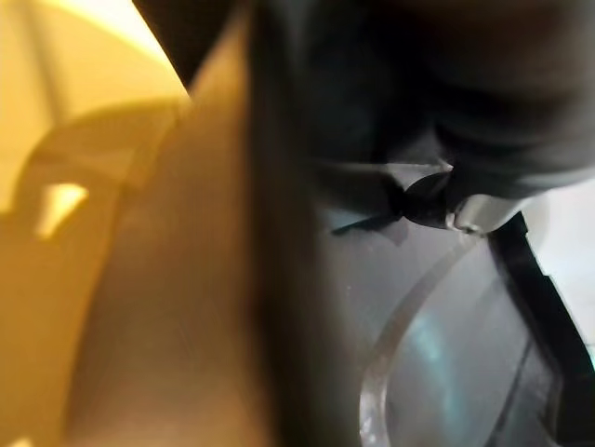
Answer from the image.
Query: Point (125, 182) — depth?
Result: 6.4cm, roughly.
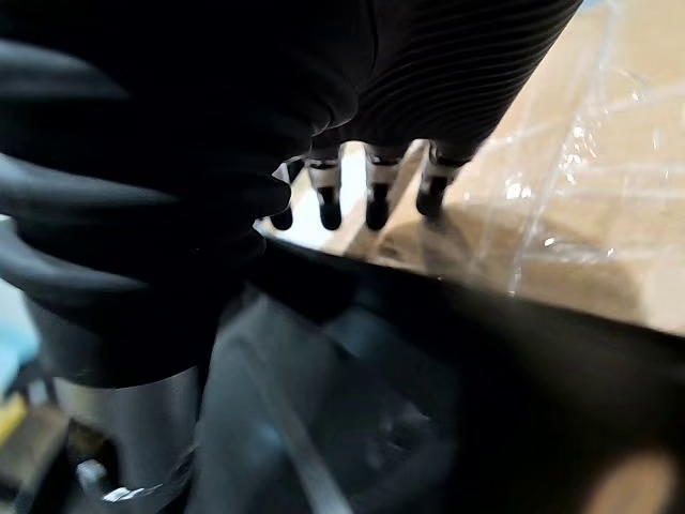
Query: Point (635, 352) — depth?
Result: 7.5cm, roughly.
